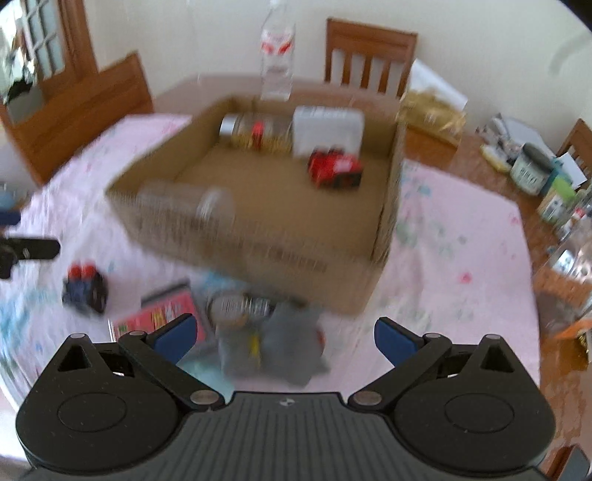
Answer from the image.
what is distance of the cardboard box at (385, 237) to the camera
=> 7.3 in.
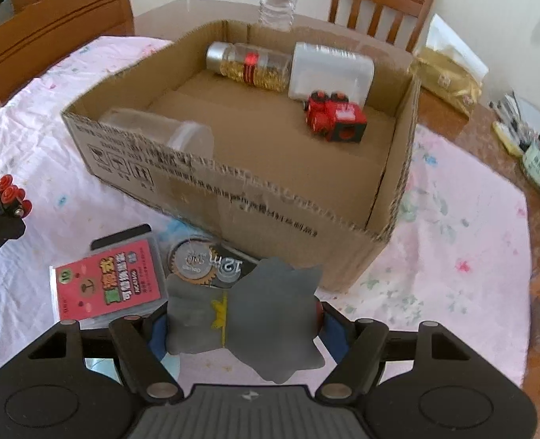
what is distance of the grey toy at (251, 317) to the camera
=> 4.4 in.
